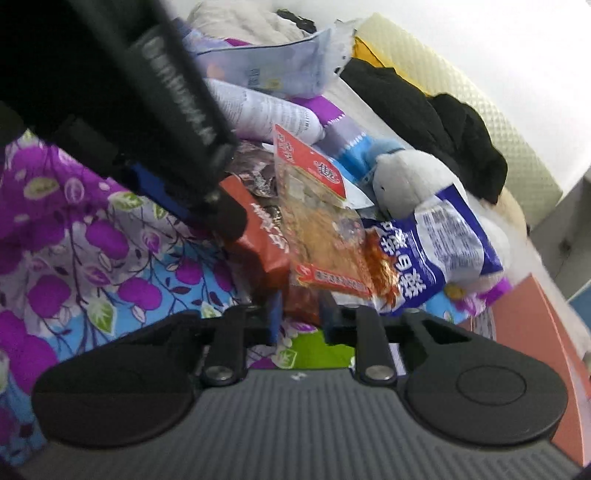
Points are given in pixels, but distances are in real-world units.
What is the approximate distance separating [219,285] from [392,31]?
1.913 metres

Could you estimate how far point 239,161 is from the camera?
0.748ft

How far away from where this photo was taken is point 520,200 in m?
1.429

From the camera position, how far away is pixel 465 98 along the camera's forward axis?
1.379m

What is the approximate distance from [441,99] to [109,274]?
2.948ft

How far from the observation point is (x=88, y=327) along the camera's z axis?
9.3cm

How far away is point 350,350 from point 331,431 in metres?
0.156

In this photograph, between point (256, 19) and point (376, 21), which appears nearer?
point (256, 19)

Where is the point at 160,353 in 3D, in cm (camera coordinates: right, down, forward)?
(-3.6, 3.2, 5.8)

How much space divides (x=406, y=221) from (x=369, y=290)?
81mm

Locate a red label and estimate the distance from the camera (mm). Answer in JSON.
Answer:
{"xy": [318, 222], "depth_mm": 223}

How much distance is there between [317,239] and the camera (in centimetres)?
20.6

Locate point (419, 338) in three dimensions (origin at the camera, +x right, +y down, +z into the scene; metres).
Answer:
(0.034, 0.032, 0.069)

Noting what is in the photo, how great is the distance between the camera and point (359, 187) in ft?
1.232

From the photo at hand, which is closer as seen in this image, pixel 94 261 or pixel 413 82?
pixel 94 261

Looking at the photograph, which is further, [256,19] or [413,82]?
[413,82]

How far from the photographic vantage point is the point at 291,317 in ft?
0.577

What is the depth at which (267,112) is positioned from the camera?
28.8 centimetres
